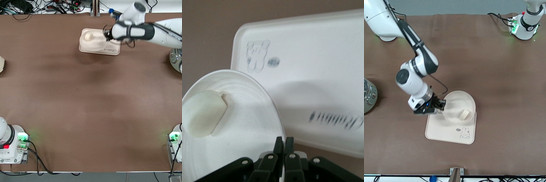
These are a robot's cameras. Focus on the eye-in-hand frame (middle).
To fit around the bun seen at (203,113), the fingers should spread 4.7 centimetres.
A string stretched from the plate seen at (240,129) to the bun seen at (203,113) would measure 5.1 centimetres.
